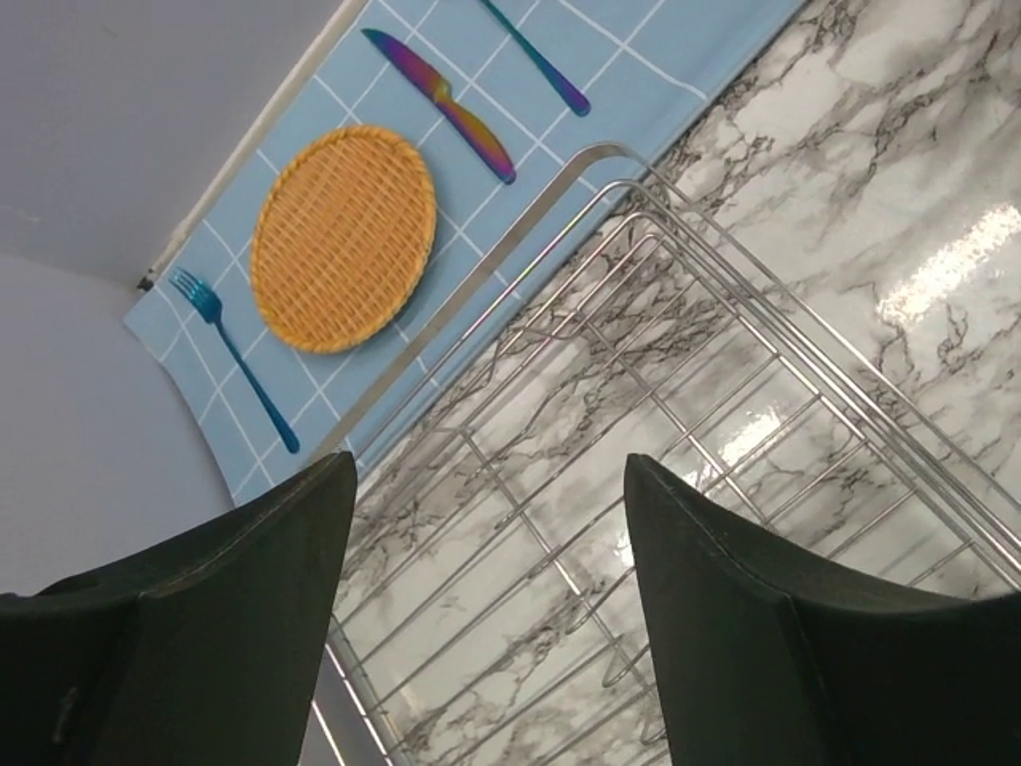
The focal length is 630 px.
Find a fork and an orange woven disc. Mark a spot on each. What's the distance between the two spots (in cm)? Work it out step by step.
Fork: at (208, 304), depth ≈ 55.4 cm
Orange woven disc: at (343, 240), depth ≈ 48.8 cm
Offset in the image plane ≈ 14.5 cm
Depth offset = 55.4 - 48.8 = 6.6 cm
Straight-line distance = sqrt(offset in the image plane^2 + depth offset^2) = sqrt(14.5^2 + 6.6^2) = 15.9 cm
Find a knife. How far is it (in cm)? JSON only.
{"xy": [439, 104], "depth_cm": 46.9}
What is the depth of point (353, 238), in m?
0.483
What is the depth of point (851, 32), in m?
0.351
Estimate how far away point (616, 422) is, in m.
0.380
